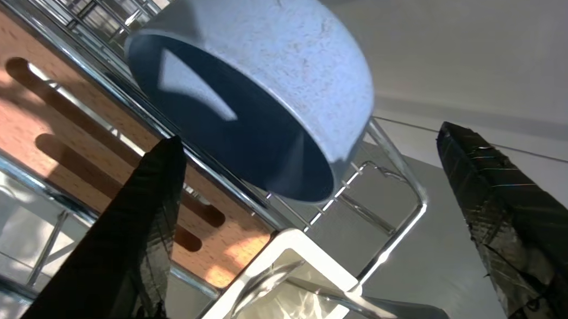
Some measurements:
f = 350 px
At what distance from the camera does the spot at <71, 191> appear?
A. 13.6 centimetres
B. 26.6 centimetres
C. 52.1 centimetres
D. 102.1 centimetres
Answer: A
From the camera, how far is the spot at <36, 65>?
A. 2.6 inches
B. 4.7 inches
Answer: B
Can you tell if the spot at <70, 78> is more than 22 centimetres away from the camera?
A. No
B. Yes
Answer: A
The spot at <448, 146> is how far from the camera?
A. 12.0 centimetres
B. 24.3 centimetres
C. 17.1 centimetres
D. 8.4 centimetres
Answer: A
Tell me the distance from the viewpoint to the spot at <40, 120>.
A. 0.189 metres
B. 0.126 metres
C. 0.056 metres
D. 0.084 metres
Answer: B
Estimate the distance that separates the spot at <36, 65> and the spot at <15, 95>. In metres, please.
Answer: 0.013 metres
